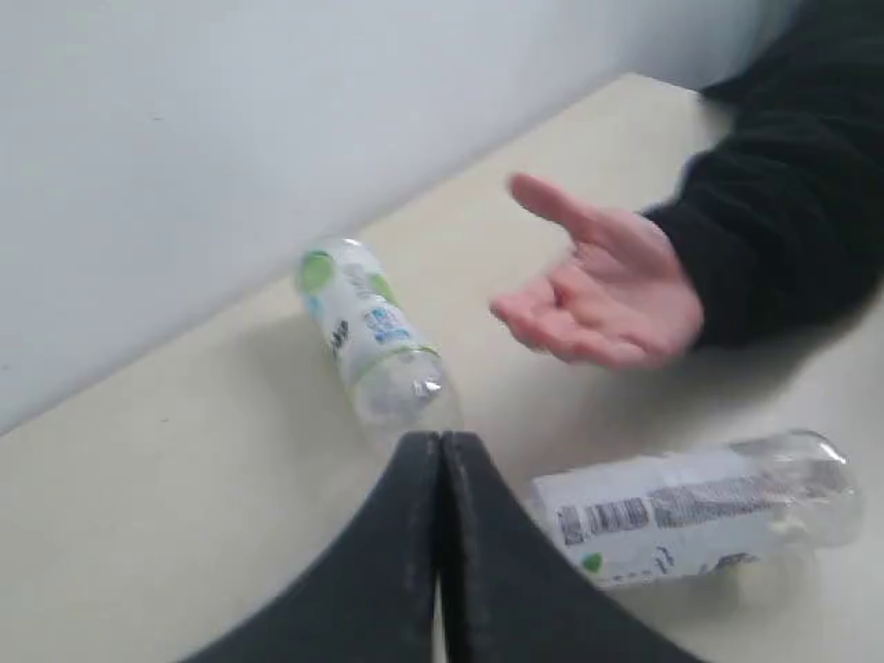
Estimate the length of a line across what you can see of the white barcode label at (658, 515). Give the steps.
Physical span ≈ 5.9 cm
Opposite edges: (650, 459), (668, 576)
Span in pixels = √((668 - 650)² + (576 - 459)²) = 118 px
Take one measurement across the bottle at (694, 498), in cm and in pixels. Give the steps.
Physical span ≈ 6.1 cm
Opposite edges: (686, 453), (707, 572)
Span in pixels = √((707 - 686)² + (572 - 453)²) = 121 px
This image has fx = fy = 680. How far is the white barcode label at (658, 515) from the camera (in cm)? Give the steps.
Depth = focal length × physical span / span in pixels = 680 × 5.9 / 118 = 34.0 cm
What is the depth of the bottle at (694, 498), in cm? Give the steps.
Depth = focal length × physical span / span in pixels = 680 × 6.1 / 121 = 34.3 cm
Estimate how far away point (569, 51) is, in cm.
73.5
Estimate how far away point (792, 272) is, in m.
0.462
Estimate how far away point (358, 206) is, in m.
0.617
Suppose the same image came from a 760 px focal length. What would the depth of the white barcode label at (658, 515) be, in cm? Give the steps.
Depth = focal length × physical span / span in pixels = 760 × 5.9 / 118 = 38.0 cm
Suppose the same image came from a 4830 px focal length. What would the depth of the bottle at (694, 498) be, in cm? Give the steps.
Depth = focal length × physical span / span in pixels = 4830 × 6.1 / 121 = 243.5 cm
